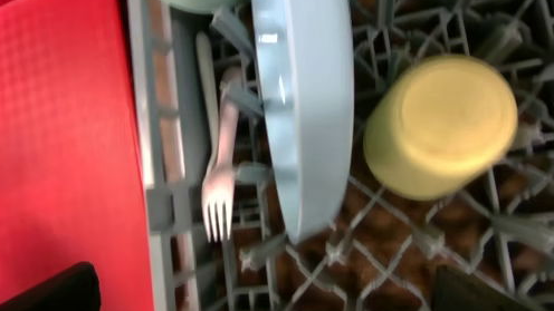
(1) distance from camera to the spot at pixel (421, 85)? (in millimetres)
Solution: 175 mm
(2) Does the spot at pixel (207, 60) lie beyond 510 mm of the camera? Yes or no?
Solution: No
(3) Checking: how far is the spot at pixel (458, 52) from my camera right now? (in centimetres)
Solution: 27.2 cm
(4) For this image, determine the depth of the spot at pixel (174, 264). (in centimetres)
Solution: 24.2 cm
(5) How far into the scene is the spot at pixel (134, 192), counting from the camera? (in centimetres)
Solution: 34.2 cm
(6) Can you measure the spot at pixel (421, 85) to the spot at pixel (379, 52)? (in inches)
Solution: 4.7 in
